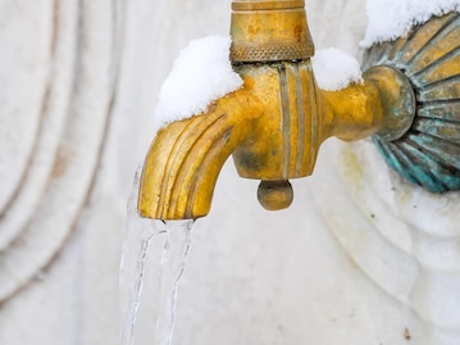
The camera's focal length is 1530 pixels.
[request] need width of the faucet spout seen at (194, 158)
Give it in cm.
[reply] Roughly 2.5 centimetres.
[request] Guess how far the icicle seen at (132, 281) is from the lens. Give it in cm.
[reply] I'd say 53.8 centimetres.
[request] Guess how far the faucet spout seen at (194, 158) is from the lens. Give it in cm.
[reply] Close to 50.9 centimetres.
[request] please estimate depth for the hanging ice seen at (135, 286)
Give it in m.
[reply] Roughly 0.537 metres from the viewpoint.
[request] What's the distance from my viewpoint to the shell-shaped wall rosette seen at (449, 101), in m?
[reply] Its depth is about 0.593 metres.
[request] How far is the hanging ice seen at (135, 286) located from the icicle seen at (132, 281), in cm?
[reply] I get 0.2 centimetres.
